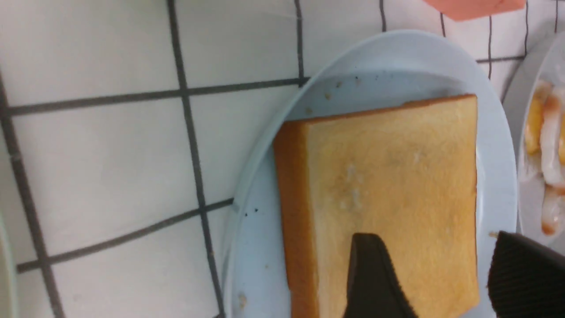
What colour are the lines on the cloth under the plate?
The lines on the cloth are black.
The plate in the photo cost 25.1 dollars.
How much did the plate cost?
The plate cost 25.1 dollars.
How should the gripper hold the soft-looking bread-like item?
Gently, by its sides, without squashing it.
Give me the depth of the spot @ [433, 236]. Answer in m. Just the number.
0.196
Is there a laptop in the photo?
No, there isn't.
